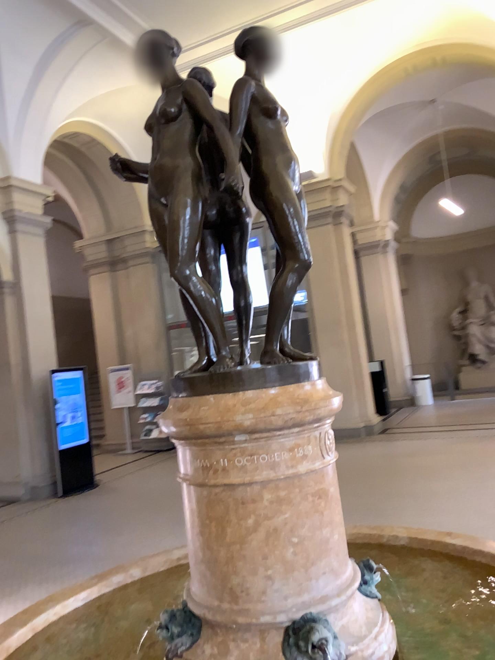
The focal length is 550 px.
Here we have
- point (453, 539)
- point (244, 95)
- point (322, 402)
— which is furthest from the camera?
point (453, 539)

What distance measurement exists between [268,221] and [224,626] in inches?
41.6

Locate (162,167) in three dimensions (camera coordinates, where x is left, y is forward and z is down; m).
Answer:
(0.23, 1.49, -0.44)

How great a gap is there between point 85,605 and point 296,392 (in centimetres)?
132

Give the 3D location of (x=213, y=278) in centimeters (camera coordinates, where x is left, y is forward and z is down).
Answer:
(10, 164, -15)

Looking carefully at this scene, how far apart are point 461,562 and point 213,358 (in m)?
1.34

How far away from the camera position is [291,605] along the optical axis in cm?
135

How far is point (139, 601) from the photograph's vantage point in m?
2.14

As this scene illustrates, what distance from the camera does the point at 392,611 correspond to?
181 cm

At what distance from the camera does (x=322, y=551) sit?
4.63 feet

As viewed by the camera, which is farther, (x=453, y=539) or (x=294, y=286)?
(x=453, y=539)

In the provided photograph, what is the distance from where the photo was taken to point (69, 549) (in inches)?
95.2

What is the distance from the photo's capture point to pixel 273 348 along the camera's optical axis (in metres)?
1.51

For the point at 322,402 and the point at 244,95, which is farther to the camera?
the point at 244,95

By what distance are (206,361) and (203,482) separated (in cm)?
32

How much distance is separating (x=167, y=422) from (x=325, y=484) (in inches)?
17.8

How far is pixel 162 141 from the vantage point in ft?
4.92

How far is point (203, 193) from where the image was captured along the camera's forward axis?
1.55 meters

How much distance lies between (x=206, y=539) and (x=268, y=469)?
250 mm

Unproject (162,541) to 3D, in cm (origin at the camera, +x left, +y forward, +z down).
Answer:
(39, 247, 96)

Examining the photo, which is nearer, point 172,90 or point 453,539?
point 172,90

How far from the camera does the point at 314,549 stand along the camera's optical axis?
1.40 metres

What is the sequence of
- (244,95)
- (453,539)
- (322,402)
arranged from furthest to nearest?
1. (453,539)
2. (244,95)
3. (322,402)
